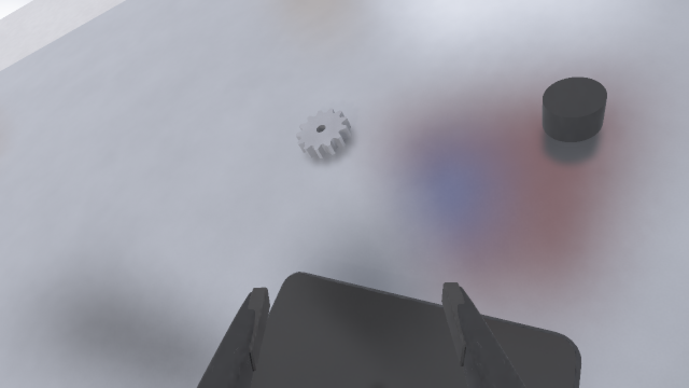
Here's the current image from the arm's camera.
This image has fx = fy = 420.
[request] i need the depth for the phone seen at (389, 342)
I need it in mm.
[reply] 192
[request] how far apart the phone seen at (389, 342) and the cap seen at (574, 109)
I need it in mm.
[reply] 149
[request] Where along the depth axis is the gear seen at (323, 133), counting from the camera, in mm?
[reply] 289
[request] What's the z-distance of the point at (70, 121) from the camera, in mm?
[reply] 463
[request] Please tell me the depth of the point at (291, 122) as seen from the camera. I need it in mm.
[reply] 324
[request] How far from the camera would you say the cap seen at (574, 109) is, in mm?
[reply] 216
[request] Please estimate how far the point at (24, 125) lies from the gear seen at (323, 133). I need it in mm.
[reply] 424
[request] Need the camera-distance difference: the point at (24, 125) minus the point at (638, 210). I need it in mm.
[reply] 307
